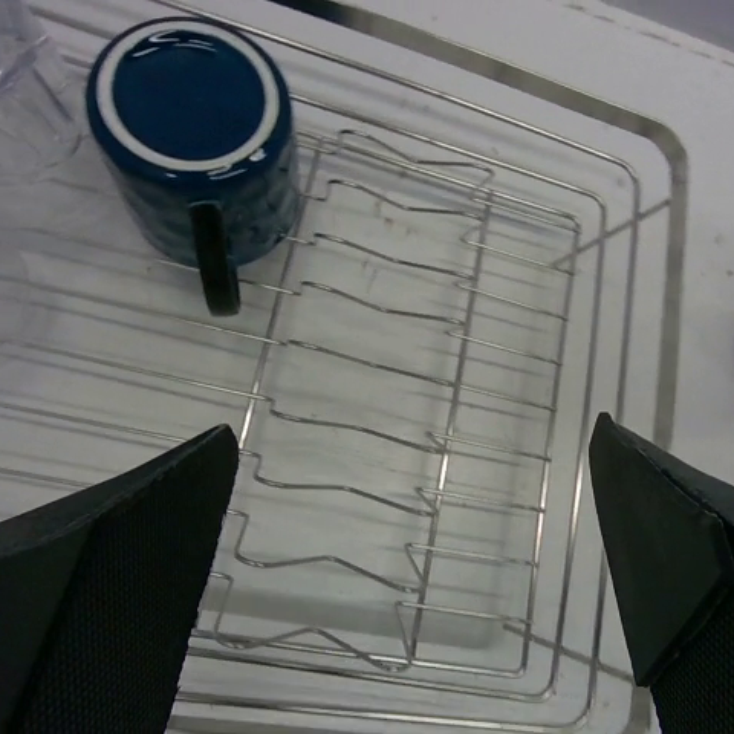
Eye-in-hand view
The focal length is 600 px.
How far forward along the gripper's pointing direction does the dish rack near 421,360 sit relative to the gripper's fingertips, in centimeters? around 16.8 cm
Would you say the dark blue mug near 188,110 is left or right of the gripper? left
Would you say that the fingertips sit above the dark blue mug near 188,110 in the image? nope
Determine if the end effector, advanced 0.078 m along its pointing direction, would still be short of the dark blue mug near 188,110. yep
